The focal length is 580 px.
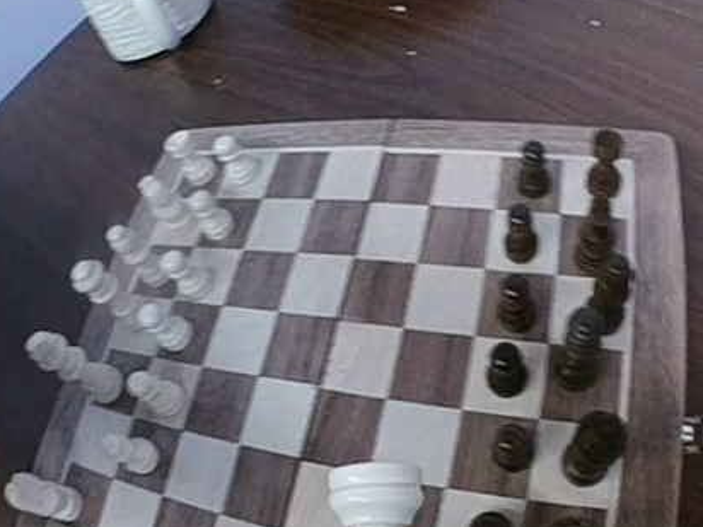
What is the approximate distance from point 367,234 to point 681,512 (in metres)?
0.18

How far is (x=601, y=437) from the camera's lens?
0.476 feet

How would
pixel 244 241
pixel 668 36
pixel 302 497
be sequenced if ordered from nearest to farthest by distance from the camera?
pixel 302 497, pixel 244 241, pixel 668 36

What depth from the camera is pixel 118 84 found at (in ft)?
1.47

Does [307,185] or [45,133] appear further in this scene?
[45,133]

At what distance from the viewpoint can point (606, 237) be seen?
0.658ft

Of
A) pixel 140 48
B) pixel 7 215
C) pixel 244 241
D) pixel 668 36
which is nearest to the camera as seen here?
pixel 244 241

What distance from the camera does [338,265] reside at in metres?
0.26

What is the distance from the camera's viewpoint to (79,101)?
0.45m

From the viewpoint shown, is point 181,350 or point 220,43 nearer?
point 181,350

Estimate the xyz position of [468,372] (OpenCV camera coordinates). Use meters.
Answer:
(0.045, 0.042, 0.218)

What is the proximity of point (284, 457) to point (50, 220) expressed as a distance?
27.3cm

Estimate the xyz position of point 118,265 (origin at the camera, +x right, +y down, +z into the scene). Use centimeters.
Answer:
(-12.8, 0.1, 30.2)

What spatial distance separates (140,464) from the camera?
0.23 meters

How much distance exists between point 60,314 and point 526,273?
27.5 centimetres

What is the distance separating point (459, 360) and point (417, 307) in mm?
30

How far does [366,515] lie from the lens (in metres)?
0.09

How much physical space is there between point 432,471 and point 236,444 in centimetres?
8.2

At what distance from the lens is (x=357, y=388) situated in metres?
0.23

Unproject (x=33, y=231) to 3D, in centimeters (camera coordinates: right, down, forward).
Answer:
(-23.4, -2.4, 38.3)

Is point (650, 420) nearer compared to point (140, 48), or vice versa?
point (650, 420)

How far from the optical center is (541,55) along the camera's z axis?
1.073ft

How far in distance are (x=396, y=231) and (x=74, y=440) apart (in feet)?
0.61
